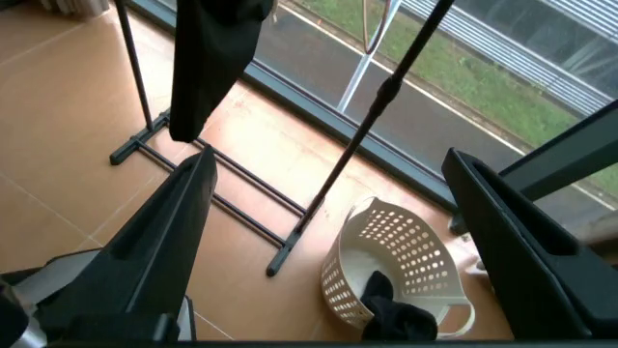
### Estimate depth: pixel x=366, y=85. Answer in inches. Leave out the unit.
48.5

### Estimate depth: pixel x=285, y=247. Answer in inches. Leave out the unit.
42.6

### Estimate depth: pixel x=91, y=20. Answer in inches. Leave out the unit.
52.2

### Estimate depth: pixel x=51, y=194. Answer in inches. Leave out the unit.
40.3

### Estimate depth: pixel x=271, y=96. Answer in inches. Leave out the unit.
52.2

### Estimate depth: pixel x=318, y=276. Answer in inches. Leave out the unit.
42.8

